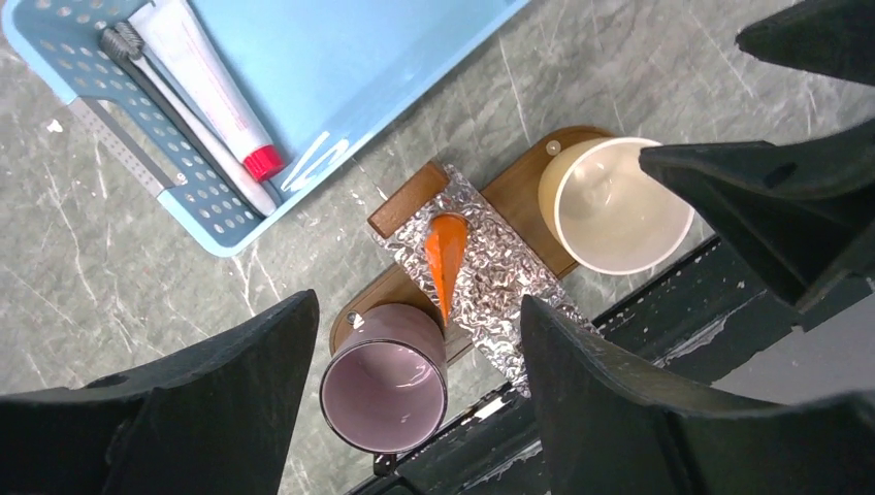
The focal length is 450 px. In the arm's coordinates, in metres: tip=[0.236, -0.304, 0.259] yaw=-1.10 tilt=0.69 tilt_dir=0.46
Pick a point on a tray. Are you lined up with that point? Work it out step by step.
Tray: pixel (512, 191)
Where the gripper would land if lowered straight down: (423, 254)
Error right in the image: about 0.068 m
Error up in the image: about 0.025 m
Image right, in the arm's axes = (cos(yaw), sin(yaw)) = (cos(-1.10), sin(-1.10)) = (0.454, -0.891)
Image up, in the arm's axes = (-sin(yaw), cos(yaw)) = (0.891, 0.454)
Move = error right * image right + error up * image up = 0.068 * (0.454, -0.891) + 0.025 * (0.891, 0.454) = (0.053, -0.049) m
Target = tip + move = (0.236, -0.304) + (0.053, -0.049) = (0.289, -0.353) m
Length of the move = sqrt(0.053^2 + (-0.049)^2) = 0.072 m
Lined up (within 0.02 m)? 0.072 >= 0.02, so no
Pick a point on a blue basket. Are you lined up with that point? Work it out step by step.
Blue basket: pixel (359, 56)
Where the gripper would land if lowered straight down: (423, 254)
Error right in the image: about -0.056 m
Error up in the image: about 0.131 m
Image right, in the arm's axes = (cos(yaw), sin(yaw)) = (cos(-1.10), sin(-1.10)) = (0.454, -0.891)
Image up, in the arm's axes = (-sin(yaw), cos(yaw)) = (0.891, 0.454)
Move = error right * image right + error up * image up = -0.056 * (0.454, -0.891) + 0.131 * (0.891, 0.454) = (0.091, 0.109) m
Target = tip + move = (0.236, -0.304) + (0.091, 0.109) = (0.327, -0.195) m
Length of the move = sqrt(0.091^2 + 0.109^2) = 0.142 m
Lined up (within 0.02 m)? 0.142 >= 0.02, so no
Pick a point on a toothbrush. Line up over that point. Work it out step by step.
Toothbrush: pixel (126, 43)
Where the gripper would land if lowered straight down: (423, 254)
Error right in the image: about -0.237 m
Error up in the image: about 0.135 m
Image right, in the arm's axes = (cos(yaw), sin(yaw)) = (cos(-1.10), sin(-1.10)) = (0.454, -0.891)
Image up, in the arm's axes = (-sin(yaw), cos(yaw)) = (0.891, 0.454)
Move = error right * image right + error up * image up = -0.237 * (0.454, -0.891) + 0.135 * (0.891, 0.454) = (0.013, 0.272) m
Target = tip + move = (0.236, -0.304) + (0.013, 0.272) = (0.249, -0.032) m
Length of the move = sqrt(0.013^2 + 0.272^2) = 0.272 m
Lined up to begin with (within 0.02 m)? 0.272 >= 0.02, so no
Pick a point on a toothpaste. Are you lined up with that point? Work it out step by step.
Toothpaste: pixel (165, 23)
Where the gripper would land if lowered straight down: (423, 254)
Error right in the image: about -0.207 m
Error up in the image: about 0.151 m
Image right, in the arm's axes = (cos(yaw), sin(yaw)) = (cos(-1.10), sin(-1.10)) = (0.454, -0.891)
Image up, in the arm's axes = (-sin(yaw), cos(yaw)) = (0.891, 0.454)
Move = error right * image right + error up * image up = -0.207 * (0.454, -0.891) + 0.151 * (0.891, 0.454) = (0.041, 0.253) m
Target = tip + move = (0.236, -0.304) + (0.041, 0.253) = (0.277, -0.051) m
Length of the move = sqrt(0.041^2 + 0.253^2) = 0.256 m
Lined up (within 0.02 m)? 0.256 >= 0.02, so no
